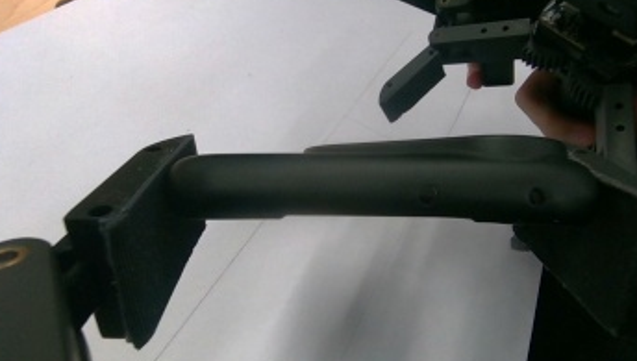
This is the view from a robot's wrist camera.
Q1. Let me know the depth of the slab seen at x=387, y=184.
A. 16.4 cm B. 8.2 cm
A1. B.

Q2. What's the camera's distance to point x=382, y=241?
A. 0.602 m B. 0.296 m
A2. B.

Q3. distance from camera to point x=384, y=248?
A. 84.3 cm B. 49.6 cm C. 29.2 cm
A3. C.

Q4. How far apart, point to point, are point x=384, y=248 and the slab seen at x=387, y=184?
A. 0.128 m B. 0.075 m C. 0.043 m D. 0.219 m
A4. D.

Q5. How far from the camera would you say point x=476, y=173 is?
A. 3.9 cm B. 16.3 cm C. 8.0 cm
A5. C.

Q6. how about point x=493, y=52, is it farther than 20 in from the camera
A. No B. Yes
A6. A.

